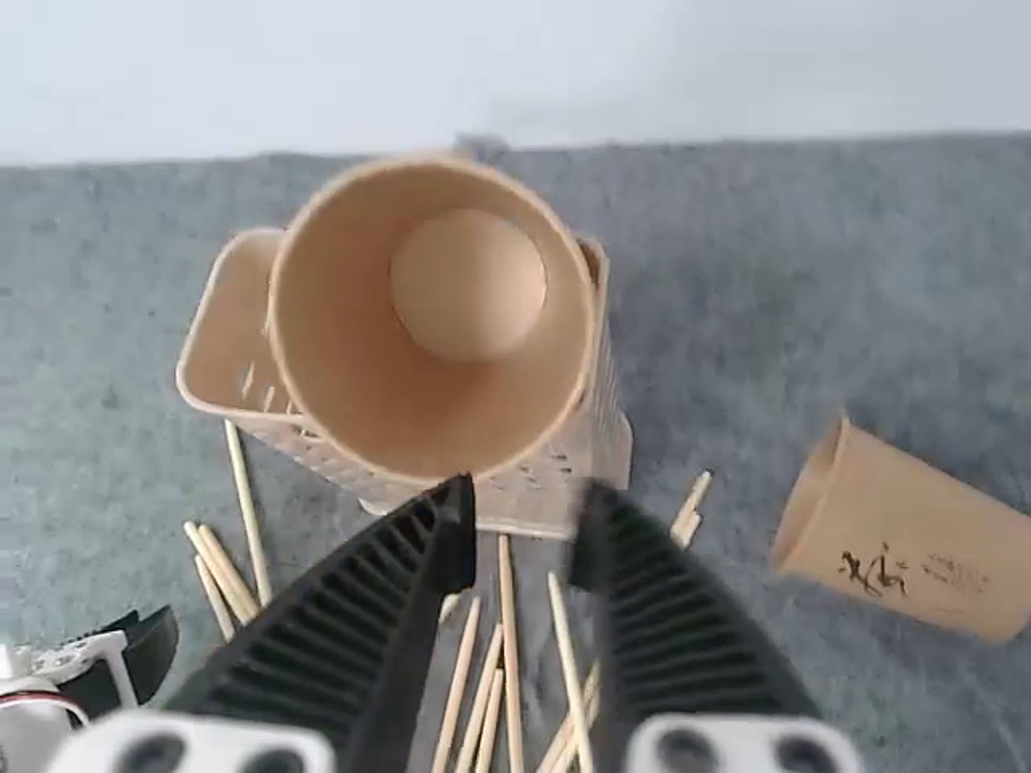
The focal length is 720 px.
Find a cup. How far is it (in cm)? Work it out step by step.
Location: (901, 540)
Edge pixels: (892, 609), (938, 470)
Span in pixels = sqrt((938 - 892)^2 + (609 - 470)^2) = 146 px
Real span ≈ 5.9 cm
Depth = focal length * real span / span in pixels = 720 * 5.9 / 146 = 29.1 cm
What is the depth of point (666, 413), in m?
0.386
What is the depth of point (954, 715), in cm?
30.2
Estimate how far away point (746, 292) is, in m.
0.407
